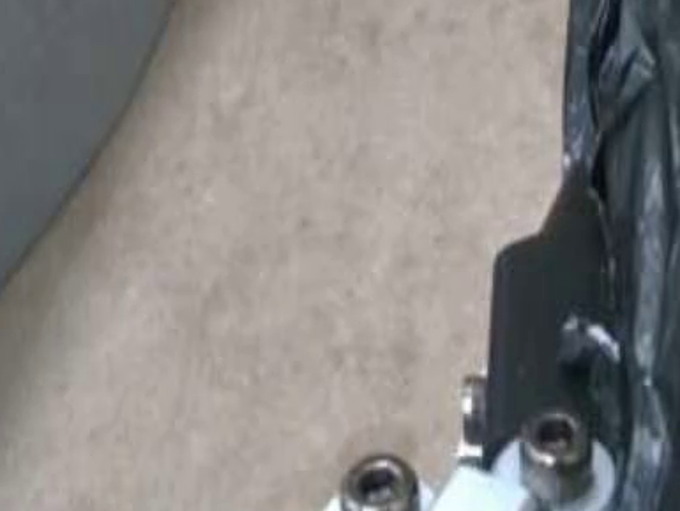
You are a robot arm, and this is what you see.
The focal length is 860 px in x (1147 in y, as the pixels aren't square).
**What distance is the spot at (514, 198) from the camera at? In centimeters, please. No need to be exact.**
It's about 56 cm away.

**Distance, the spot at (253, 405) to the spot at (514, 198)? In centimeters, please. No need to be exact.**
That's roughly 19 cm.

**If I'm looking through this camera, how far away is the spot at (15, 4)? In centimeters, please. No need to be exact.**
68 cm from the camera.

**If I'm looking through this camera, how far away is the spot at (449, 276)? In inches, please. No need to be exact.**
It's roughly 22 in from the lens.

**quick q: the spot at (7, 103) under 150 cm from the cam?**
yes

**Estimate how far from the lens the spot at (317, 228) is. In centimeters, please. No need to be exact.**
I'd estimate 62 cm.

